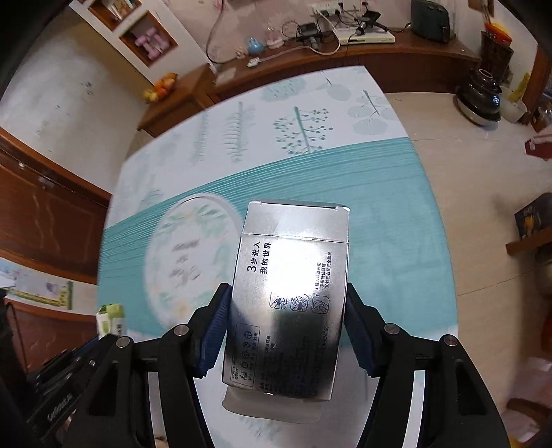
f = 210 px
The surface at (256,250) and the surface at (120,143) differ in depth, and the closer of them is the surface at (256,250).
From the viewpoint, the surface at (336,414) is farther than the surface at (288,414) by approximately 8 cm.
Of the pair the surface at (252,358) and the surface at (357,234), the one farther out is the surface at (357,234).
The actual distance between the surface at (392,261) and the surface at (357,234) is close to 5 cm.
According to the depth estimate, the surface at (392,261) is 20 cm from the camera.
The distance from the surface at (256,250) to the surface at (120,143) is 272 cm.
